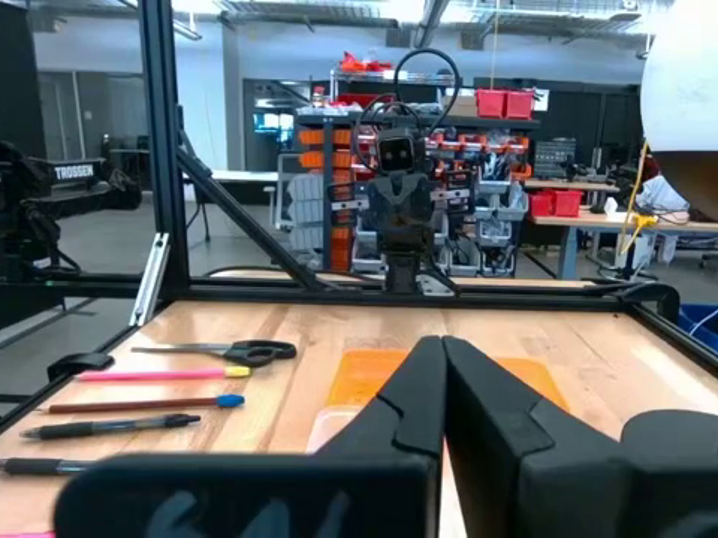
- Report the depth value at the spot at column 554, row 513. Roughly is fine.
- The spot at column 554, row 513 appears at a camera distance of 2 inches.
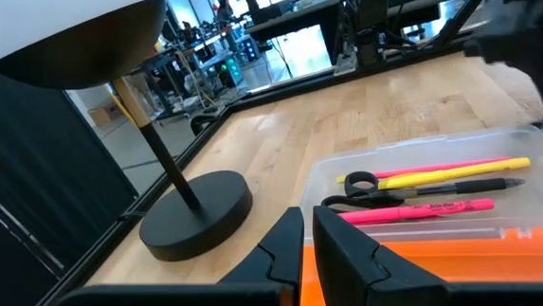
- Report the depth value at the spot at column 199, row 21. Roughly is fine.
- The spot at column 199, row 21 appears at a camera distance of 169 inches.
